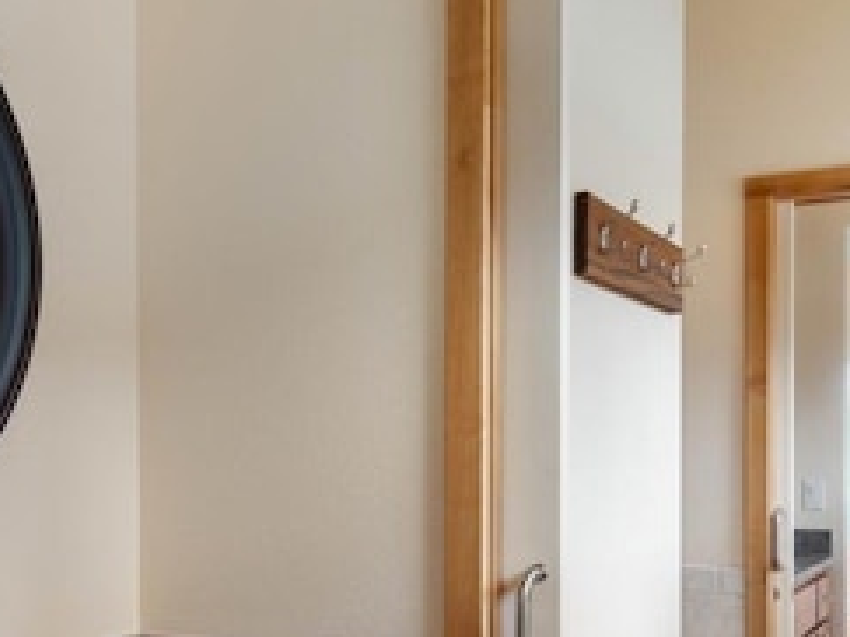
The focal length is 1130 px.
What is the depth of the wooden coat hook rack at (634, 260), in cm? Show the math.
Edge pixels: (572, 231), (689, 278)
Physical span ~ 21.7 cm
Apparent span = sqrt((689 - 572)**2 + (278 - 231)**2) = 126 px
Distance = focal length * physical span / apparent span = 1130 * 21.7 / 126 = 194.6 cm
